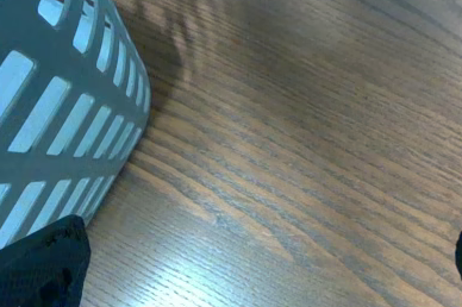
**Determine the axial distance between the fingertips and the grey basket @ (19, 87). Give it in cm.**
1.9 cm or so.

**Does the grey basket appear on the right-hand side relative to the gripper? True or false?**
False.

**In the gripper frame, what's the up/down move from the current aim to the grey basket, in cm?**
About 3.2 cm up.

